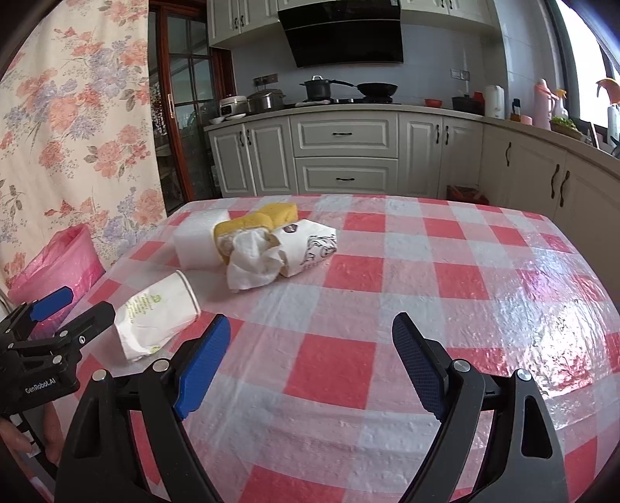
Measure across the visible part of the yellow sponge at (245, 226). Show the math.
Actual size ~ 6.0 cm
Endpoints: (217, 247), (263, 213)
Size in the image = sqrt((263 - 217)**2 + (247 - 213)**2) = 57 px
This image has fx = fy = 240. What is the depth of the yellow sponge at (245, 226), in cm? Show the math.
Distance from the camera = focal length * actual size / size in the image = 240 * 6.0 / 57 = 25.3 cm
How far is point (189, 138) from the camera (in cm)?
175.9
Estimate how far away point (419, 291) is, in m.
0.210
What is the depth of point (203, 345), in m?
0.087
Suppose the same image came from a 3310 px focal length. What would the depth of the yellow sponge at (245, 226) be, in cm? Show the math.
Distance from the camera = focal length * actual size / size in the image = 3310 * 6.0 / 57 = 348.4 cm
